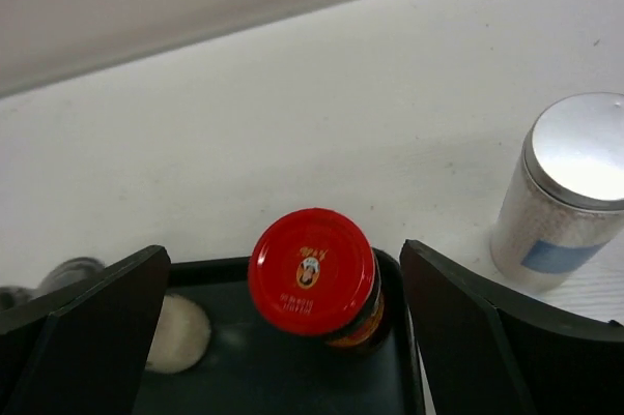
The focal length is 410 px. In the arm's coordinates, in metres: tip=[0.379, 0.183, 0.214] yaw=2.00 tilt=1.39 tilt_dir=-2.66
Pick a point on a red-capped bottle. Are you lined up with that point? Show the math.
Red-capped bottle: at (311, 273)
Going straight down, the gripper lands at: (324, 295)
Gap right in the picture: about -0.007 m
Gap up in the picture: about 0.012 m
Picture right, in the arm's axes = (cos(yaw), sin(yaw)) = (cos(2.00), sin(2.00)) = (-0.416, 0.909)
Picture up, in the arm's axes = (-sin(yaw), cos(yaw)) = (-0.909, -0.416)
Move = gap right * picture right + gap up * picture up = -0.007 * (-0.416, 0.909) + 0.012 * (-0.909, -0.416) = (-0.008, -0.011) m
Goal = tip + move = (0.379, 0.183) + (-0.008, -0.011) = (0.371, 0.172) m
Length of the move = sqrt((-0.008)^2 + (-0.011)^2) = 0.014 m
Lined up (within 0.02 m)? 0.014 < 0.02, so yes
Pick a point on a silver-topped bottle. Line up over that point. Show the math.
Silver-topped bottle: at (570, 190)
Going straight down, the gripper lands at: (324, 295)
Gap right in the picture: about 0.114 m
Gap up in the picture: about 0.031 m
Picture right, in the arm's axes = (cos(yaw), sin(yaw)) = (cos(2.00), sin(2.00)) = (-0.416, 0.909)
Picture up, in the arm's axes = (-sin(yaw), cos(yaw)) = (-0.909, -0.416)
Move = gap right * picture right + gap up * picture up = 0.114 * (-0.416, 0.909) + 0.031 * (-0.909, -0.416) = (-0.076, 0.091) m
Goal = tip + move = (0.379, 0.183) + (-0.076, 0.091) = (0.303, 0.274) m
Length of the move = sqrt((-0.076)^2 + 0.091^2) = 0.119 m
Lined up already (within 0.02 m)? 0.119 >= 0.02, so no
